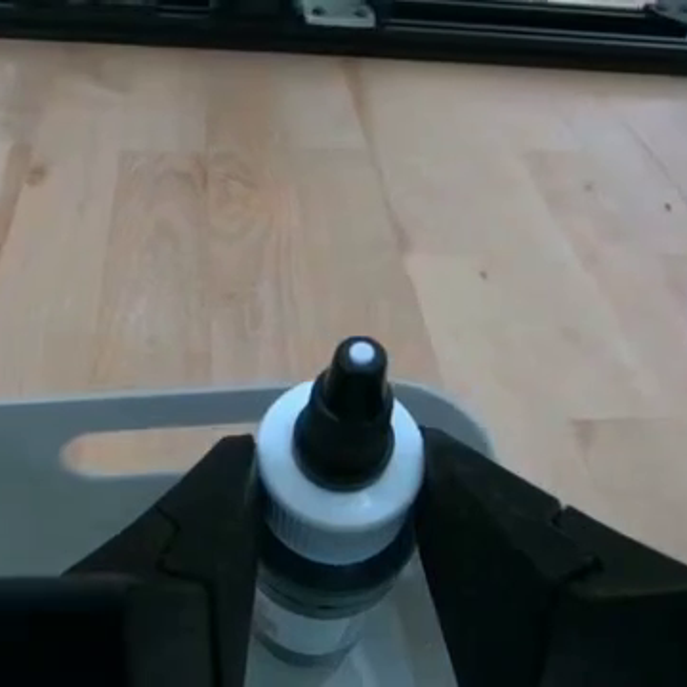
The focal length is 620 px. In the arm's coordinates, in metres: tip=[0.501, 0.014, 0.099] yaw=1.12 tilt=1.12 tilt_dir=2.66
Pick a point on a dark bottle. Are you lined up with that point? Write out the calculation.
Dark bottle: pixel (334, 499)
Spot straight below the gripper: (285, 647)
Error right in the picture ≈ -0.002 m
Error up in the picture ≈ -0.016 m, ignoring height (the point only appears above the landing spot because of the viewpoint)
Picture right, in the arm's axes = (cos(yaw), sin(yaw)) = (cos(1.12), sin(1.12)) = (0.436, 0.900)
Picture up, in the arm's axes = (-sin(yaw), cos(yaw)) = (-0.900, 0.436)
Move = error right · picture right + error up · picture up = -0.002 · (0.436, 0.900) + (-0.016) · (-0.900, 0.436) = (0.014, -0.009) m
Target = tip + move = (0.501, 0.014) + (0.014, -0.009) = (0.515, 0.005) m
Distance to move = √(0.014² + (-0.009)²) = 0.017 m
Lined up (within 0.02 m)? 0.017 < 0.02, so yes
